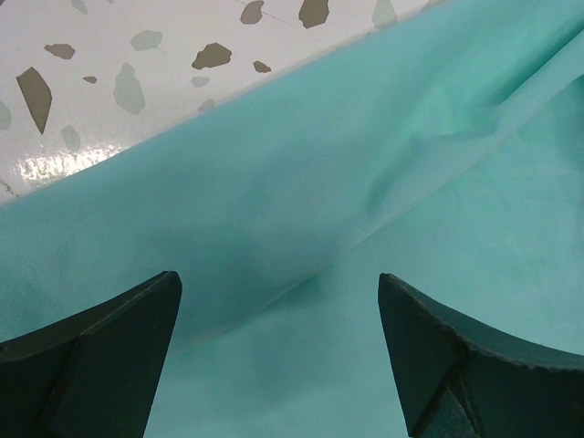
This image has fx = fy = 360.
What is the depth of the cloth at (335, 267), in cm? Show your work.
Real size ≈ 19.6 cm
Edge pixels: (254, 91), (398, 402)
Size in pixels = √((398 - 254)² + (402 - 91)²) = 343 px
Distance from the camera = focal length · real size / size in pixels = 360 · 19.6 / 343 = 20.6 cm
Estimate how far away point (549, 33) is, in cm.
21.1
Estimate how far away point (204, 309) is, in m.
0.180
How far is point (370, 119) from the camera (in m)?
0.191
